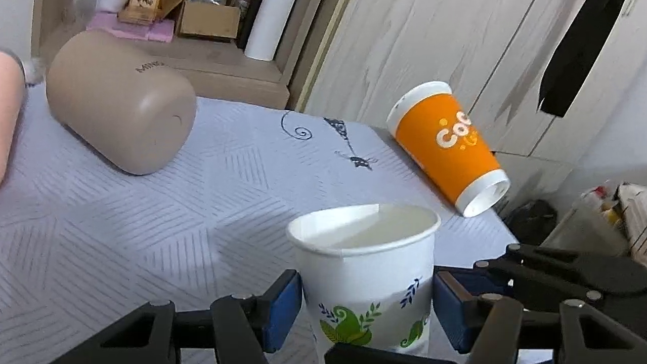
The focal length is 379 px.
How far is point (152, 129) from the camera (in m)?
0.203
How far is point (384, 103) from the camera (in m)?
0.727
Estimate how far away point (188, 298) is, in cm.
18.4
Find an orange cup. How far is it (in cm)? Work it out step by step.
Pixel: (447, 146)
Edge pixels: (408, 91), (485, 210)
Span in the image = sqrt((485 - 408)^2 + (210 - 91)^2) = 142 px
Real span ≈ 15.2 cm
Depth = focal length * real span / span in the image = 379 * 15.2 / 142 = 40.6 cm
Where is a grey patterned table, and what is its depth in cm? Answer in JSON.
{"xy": [105, 232], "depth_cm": 18.5}
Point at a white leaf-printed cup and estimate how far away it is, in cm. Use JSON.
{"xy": [367, 274], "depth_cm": 12.4}
